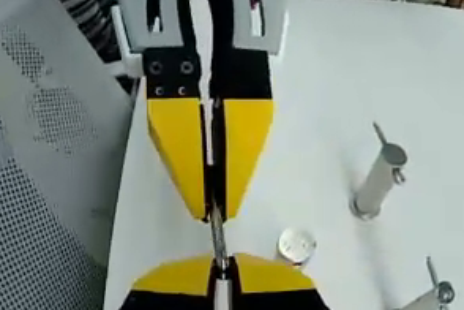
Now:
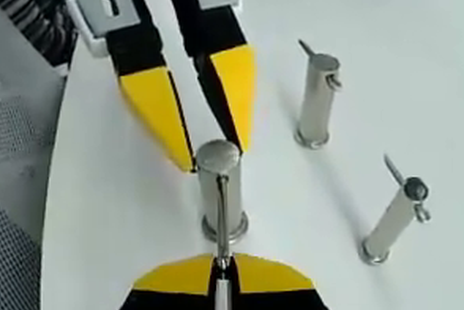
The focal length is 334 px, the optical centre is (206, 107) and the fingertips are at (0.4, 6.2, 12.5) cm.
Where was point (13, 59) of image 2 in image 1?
[84, 73]
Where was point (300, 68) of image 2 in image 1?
[371, 153]
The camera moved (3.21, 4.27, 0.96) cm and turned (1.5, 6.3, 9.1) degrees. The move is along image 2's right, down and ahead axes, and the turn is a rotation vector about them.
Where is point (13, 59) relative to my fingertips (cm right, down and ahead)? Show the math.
Match in image 1: (84, 73)
Lens distortion: too large to triangulate
Estimated depth ~ 26.7 cm
Right of the camera ~ -17.7 cm
Down from the camera ~ -4.4 cm
Offset = (right, down, depth) - fingertips = (-17.7, -4.4, 26.7) - (0.4, 6.2, 12.5) = (-18.1, -10.6, 14.2) cm
If I closed now, would that point be between the fingertips? no
